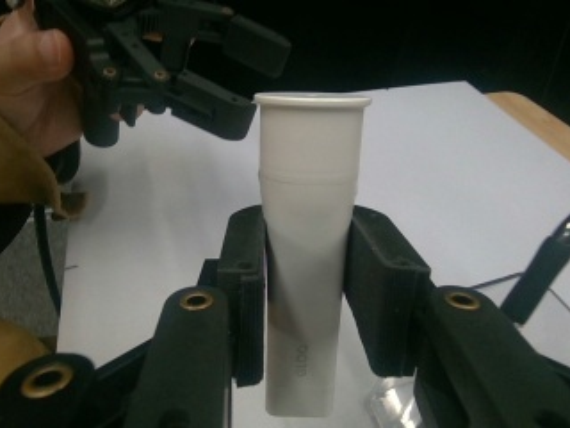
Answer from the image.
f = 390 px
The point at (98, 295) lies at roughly 25.9 cm from the camera.
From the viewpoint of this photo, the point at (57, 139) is 25.8 cm away.
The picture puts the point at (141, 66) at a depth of 18.0 cm.
